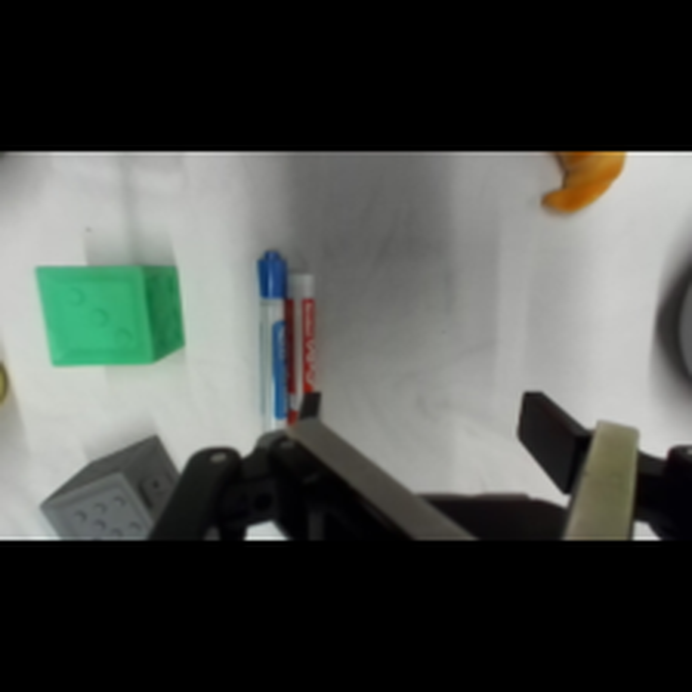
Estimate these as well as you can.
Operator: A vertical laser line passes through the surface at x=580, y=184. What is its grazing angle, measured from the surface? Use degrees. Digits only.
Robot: 74
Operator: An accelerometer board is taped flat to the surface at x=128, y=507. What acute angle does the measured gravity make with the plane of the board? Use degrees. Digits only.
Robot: 88
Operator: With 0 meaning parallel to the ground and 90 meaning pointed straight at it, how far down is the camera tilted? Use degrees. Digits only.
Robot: 79
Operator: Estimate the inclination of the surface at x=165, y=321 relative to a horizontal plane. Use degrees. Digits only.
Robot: 88
